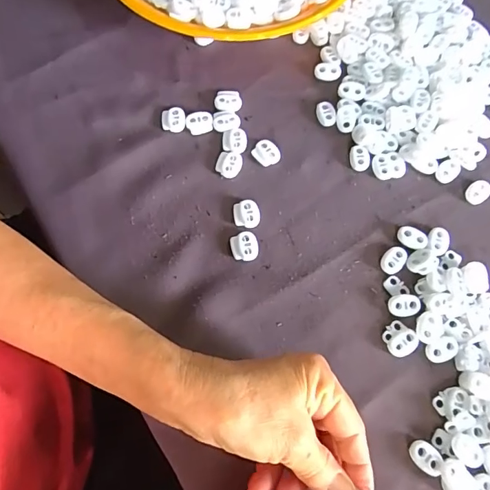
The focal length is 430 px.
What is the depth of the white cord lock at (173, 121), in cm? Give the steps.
Edge pixels: (174, 106), (174, 133)
True size ≈ 2.1 cm
Size in the image = 133 - 106 = 27 px
Depth = focal length · true size / size in the image = 430 · 2.1 / 27 = 33.4 cm
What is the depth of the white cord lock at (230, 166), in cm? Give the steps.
Edge pixels: (215, 165), (242, 165)
True size ≈ 2.2 cm
Size in the image = 242 - 215 = 27 px
Depth = focal length · true size / size in the image = 430 · 2.2 / 27 = 35.0 cm
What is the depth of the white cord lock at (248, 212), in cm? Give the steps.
Edge pixels: (246, 199), (246, 228)
True size ≈ 2.2 cm
Size in the image = 228 - 199 = 29 px
Depth = focal length · true size / size in the image = 430 · 2.2 / 29 = 32.6 cm
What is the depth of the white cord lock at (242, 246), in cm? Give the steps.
Edge pixels: (244, 231), (244, 261)
True size ≈ 2.2 cm
Size in the image = 261 - 231 = 30 px
Depth = focal length · true size / size in the image = 430 · 2.2 / 30 = 31.5 cm
